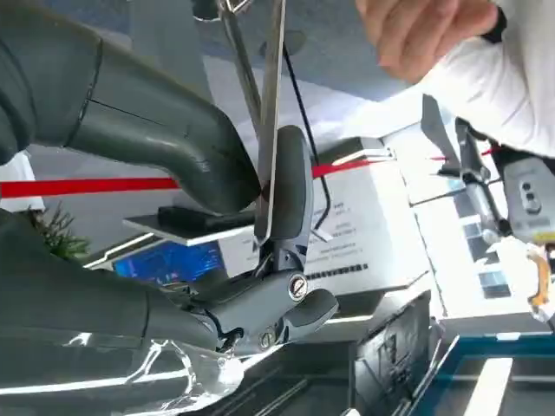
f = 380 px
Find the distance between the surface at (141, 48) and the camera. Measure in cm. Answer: about 129 centimeters
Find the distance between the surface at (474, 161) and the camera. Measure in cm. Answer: about 182 centimeters
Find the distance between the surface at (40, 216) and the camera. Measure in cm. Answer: about 266 centimeters
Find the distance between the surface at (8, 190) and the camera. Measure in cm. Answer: about 78 centimeters
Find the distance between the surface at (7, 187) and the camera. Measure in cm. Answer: about 78 centimeters
